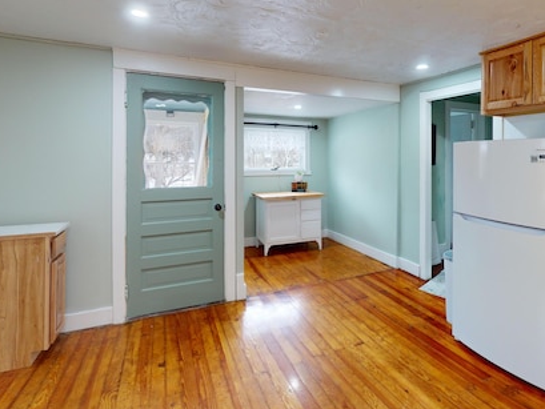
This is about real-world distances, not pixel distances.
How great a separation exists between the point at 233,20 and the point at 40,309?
225 cm

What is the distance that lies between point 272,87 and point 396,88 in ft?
5.26

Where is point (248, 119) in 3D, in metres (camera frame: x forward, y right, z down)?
(5.31, -0.35, -1.35)

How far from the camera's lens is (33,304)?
7.65ft

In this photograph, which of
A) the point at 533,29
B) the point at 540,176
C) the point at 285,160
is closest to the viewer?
the point at 540,176

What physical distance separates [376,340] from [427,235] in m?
1.68

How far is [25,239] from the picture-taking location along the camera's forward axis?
2.31 metres

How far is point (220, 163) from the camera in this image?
3.17 meters

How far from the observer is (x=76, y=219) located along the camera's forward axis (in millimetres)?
2798

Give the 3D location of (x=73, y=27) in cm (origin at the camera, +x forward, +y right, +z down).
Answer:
(238, -133, -121)

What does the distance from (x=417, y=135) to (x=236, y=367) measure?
2993mm

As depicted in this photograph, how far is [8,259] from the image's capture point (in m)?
2.29

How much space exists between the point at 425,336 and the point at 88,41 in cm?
343

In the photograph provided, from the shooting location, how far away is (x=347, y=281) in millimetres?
3736

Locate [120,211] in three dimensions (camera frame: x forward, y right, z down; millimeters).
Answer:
(2900, -1236, 51)

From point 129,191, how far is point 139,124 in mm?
562

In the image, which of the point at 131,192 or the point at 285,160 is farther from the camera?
the point at 285,160

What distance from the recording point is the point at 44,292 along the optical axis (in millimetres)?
2341

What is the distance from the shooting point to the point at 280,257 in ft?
15.6

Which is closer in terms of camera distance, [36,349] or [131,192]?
[36,349]

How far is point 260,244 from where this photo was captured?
537cm

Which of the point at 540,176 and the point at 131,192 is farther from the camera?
the point at 131,192

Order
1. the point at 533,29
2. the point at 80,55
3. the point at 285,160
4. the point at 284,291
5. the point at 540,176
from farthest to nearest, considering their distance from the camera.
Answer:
the point at 285,160
the point at 284,291
the point at 80,55
the point at 533,29
the point at 540,176
